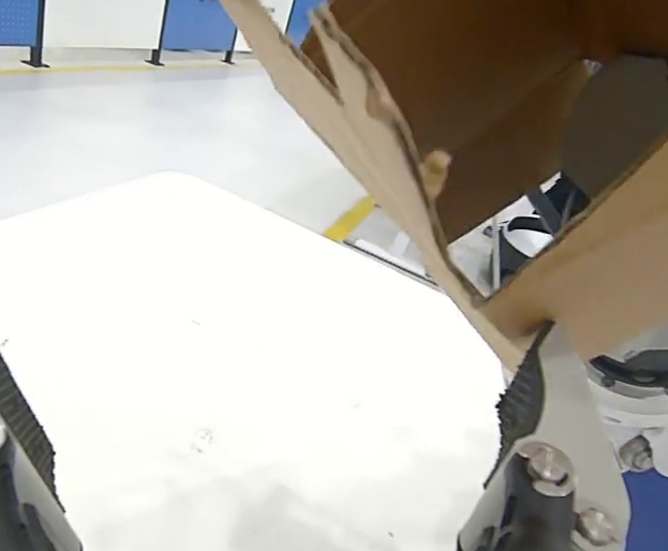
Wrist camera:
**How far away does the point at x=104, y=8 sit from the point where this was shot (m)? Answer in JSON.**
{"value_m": 3.6}

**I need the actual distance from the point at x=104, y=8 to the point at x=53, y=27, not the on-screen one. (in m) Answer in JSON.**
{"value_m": 0.5}

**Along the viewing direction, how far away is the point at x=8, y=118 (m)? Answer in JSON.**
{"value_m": 2.4}

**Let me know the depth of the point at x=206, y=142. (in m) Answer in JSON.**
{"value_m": 3.1}

